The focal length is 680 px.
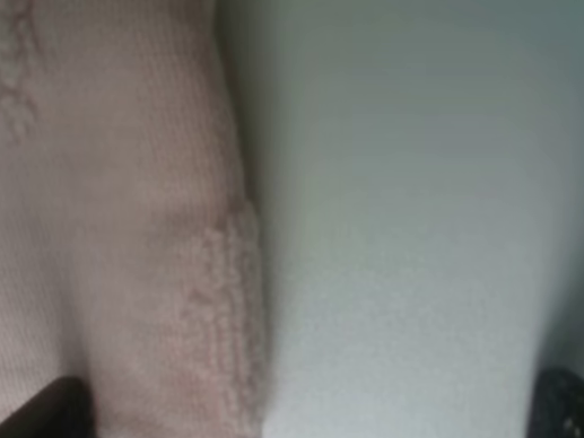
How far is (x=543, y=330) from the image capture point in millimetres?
114

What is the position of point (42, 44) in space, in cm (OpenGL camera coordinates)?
(-3.4, 2.4, -9.4)

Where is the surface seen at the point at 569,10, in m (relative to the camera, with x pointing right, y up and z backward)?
(0.039, 0.029, -0.097)

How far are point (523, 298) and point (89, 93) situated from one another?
0.074 meters

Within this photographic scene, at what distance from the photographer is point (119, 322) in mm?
111

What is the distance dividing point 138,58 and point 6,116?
2.3cm

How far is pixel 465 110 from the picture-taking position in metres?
0.103

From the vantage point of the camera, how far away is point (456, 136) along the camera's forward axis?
4.10 inches

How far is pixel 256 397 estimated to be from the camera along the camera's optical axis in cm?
10.8

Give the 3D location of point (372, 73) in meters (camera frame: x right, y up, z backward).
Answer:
(0.012, 0.021, -0.102)

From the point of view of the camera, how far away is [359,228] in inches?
4.34

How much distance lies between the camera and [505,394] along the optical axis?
0.389 feet

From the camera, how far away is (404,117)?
0.104 metres

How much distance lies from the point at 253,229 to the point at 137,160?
0.065 feet

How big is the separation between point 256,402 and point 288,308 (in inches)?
0.65

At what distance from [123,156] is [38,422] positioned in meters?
0.041

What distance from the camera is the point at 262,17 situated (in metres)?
0.100

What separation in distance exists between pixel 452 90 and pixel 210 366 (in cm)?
5.5
